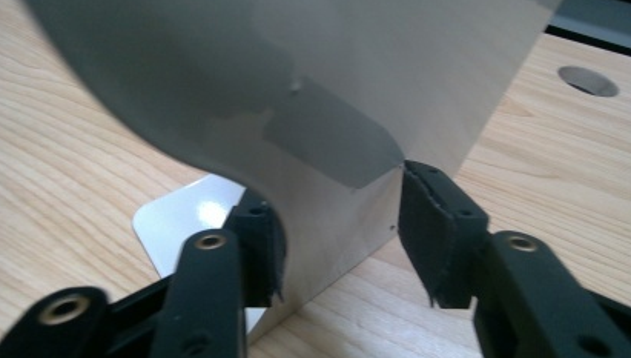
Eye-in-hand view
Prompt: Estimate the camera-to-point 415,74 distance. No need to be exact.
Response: 0.08 meters

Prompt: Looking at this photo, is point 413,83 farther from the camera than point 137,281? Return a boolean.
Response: false

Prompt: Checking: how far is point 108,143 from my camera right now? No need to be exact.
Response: 0.19 meters

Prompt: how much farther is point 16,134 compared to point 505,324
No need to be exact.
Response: 0.12 meters

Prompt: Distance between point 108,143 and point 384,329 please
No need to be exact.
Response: 0.18 meters

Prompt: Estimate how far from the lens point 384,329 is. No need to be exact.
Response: 0.14 meters

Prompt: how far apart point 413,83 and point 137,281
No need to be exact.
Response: 0.13 meters

